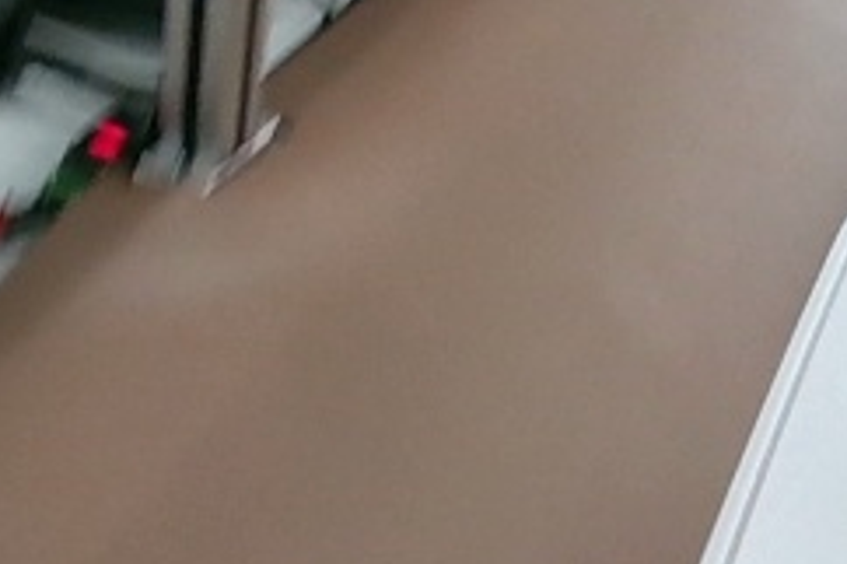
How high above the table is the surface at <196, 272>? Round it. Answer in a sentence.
Its height is 0 centimetres.
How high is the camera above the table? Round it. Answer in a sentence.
It's 46 centimetres up.
